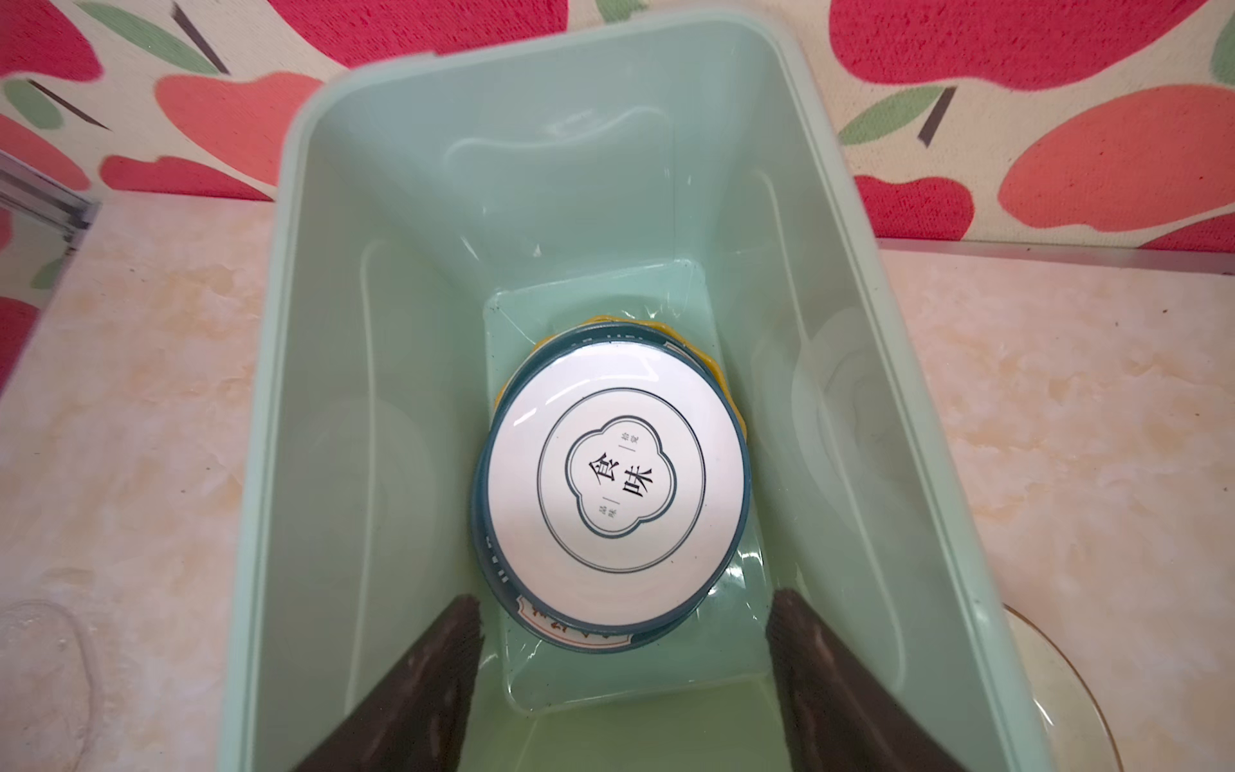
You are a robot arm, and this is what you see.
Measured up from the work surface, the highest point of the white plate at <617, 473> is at 6 centimeters.
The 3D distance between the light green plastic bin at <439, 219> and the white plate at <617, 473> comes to 20 centimeters.
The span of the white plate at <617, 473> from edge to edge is 17 centimeters.
